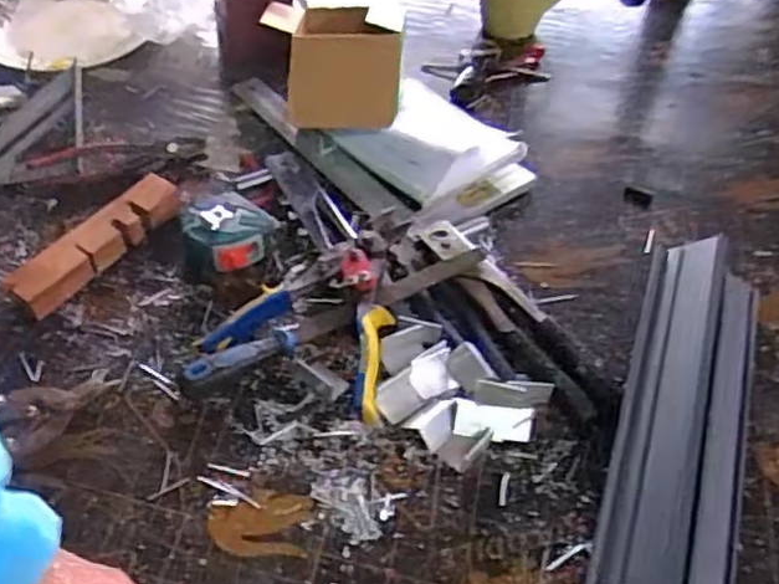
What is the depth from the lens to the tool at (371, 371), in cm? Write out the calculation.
Edges: (377, 304), (374, 424)
True size parallel to the image plane ≈ 10.2 cm
Size in pixels = √((377 - 374)² + (424 - 304)²) = 120 px
Focal length ≈ 760 px
Depth = focal length × true size / size in pixels = 760 × 10.2 / 120 = 64.6 cm
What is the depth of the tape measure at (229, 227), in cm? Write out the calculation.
Edges: (180, 227), (279, 227)
True size parallel to the image plane ≈ 9.9 cm
Size in pixels = 279 - 180 = 99 px
Depth = focal length × true size / size in pixels = 760 × 9.9 / 99 = 76.0 cm
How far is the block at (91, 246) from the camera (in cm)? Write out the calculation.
Edges: (20, 301), (173, 185)
True size parallel to the image plane ≈ 19.3 cm
Size in pixels = √((173 - 20)² + (301 - 185)²) = 192 px
Depth = focal length × true size / size in pixels = 760 × 19.3 / 192 = 76.4 cm
